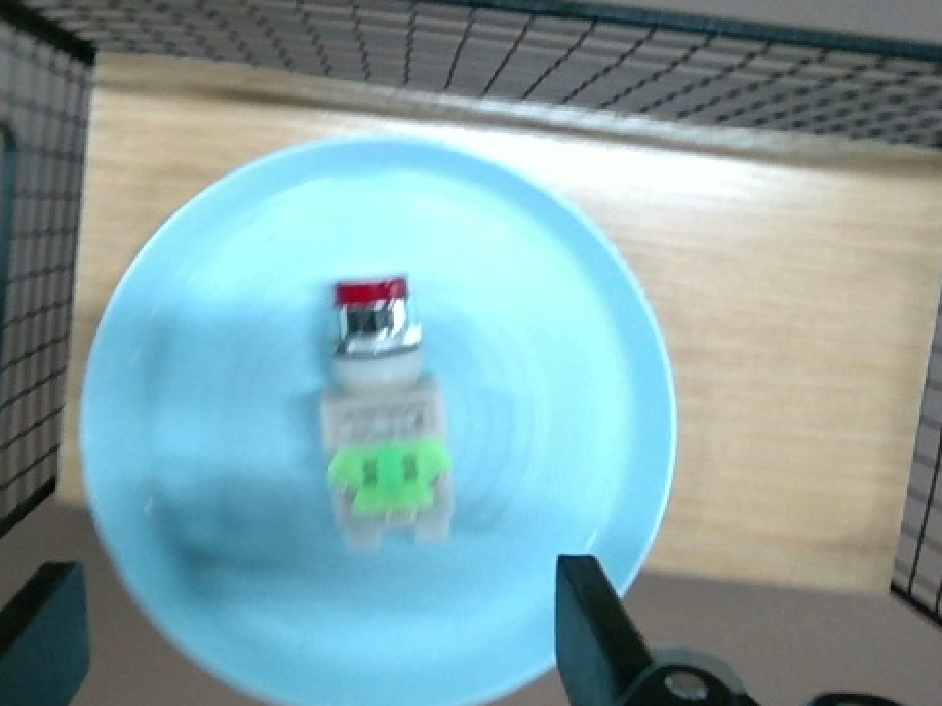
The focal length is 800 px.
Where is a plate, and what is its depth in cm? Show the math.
Location: (212, 349)
Opposite edges: (83, 429), (674, 429)
Span in the image = 674 - 83 = 591 px
Physical span ~ 18.2 cm
Depth = focal length * physical span / span in the image = 800 * 18.2 / 591 = 24.6 cm
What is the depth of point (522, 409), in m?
0.27
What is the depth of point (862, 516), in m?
0.27
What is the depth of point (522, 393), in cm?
26.5
